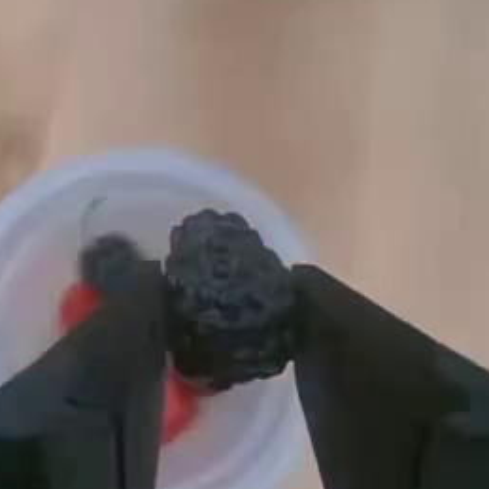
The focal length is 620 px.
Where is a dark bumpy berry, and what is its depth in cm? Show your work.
Pixel: (229, 301)
Endpoints: (227, 213), (235, 384)
Apparent span = √((235 - 227)² + (384 - 213)²) = 171 px
True span ≈ 2.8 cm
Distance from the camera = focal length × true span / apparent span = 620 × 2.8 / 171 = 10.2 cm
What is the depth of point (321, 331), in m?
0.088
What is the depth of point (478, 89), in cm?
28.4
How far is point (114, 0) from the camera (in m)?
0.292
